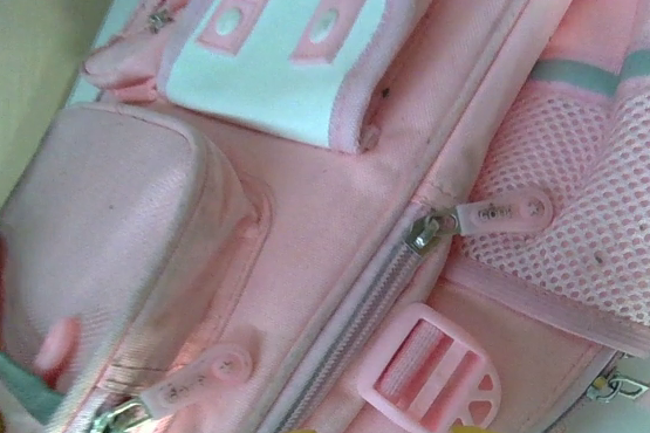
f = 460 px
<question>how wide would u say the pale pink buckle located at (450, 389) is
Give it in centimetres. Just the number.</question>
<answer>4.0</answer>
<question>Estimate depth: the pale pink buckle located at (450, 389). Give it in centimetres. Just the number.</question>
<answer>13.1</answer>
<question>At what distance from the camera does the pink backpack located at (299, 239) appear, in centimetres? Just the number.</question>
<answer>14.4</answer>
